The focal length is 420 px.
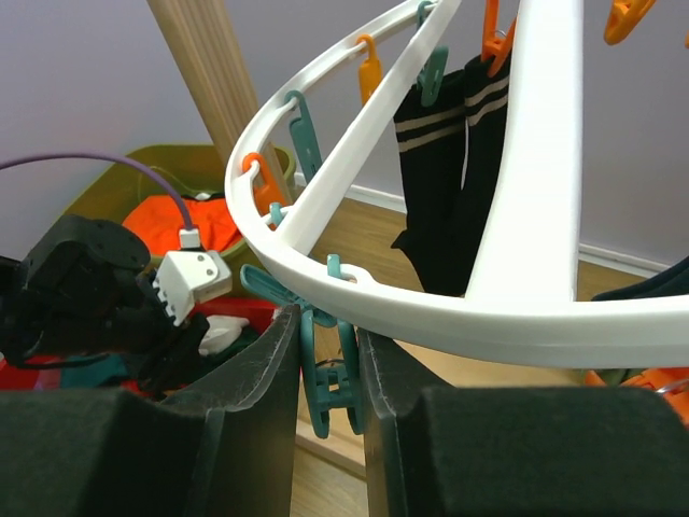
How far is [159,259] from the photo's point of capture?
1.843 feet

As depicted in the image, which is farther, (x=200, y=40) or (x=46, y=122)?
(x=46, y=122)

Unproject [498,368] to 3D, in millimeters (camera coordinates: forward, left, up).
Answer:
(555, -200, -143)

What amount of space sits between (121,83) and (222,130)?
0.618 metres

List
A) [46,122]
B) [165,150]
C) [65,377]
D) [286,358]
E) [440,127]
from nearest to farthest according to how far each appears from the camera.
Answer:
[286,358] < [440,127] < [65,377] < [46,122] < [165,150]

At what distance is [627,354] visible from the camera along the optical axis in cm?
8.2

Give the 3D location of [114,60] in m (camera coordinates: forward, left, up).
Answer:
(0.757, 0.422, 0.362)

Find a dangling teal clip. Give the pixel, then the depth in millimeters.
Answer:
(328, 379), 135 millimeters

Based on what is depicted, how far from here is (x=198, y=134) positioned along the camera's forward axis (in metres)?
0.952

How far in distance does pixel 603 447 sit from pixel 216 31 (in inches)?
12.47

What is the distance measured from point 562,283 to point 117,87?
889mm

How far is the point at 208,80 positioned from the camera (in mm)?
284

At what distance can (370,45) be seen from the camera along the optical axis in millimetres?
295

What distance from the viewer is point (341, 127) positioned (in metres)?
0.811

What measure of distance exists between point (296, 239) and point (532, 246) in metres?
0.077

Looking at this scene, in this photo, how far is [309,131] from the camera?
0.253m

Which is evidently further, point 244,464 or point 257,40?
point 257,40

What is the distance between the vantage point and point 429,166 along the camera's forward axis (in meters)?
0.360
